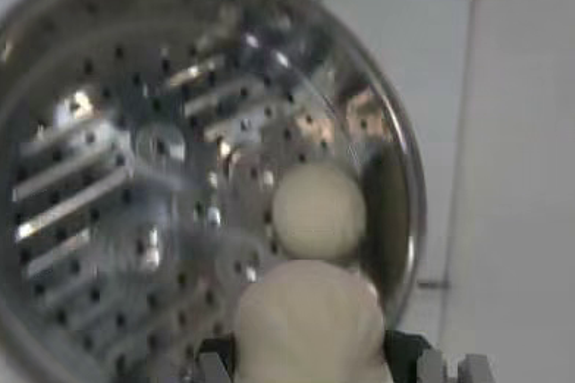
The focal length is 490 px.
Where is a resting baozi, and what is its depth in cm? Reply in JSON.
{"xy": [320, 210], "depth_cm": 35.8}
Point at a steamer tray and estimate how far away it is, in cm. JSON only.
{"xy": [113, 204], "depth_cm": 33.3}
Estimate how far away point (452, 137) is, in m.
0.628
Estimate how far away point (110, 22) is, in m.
0.337
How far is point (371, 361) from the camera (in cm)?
21.4
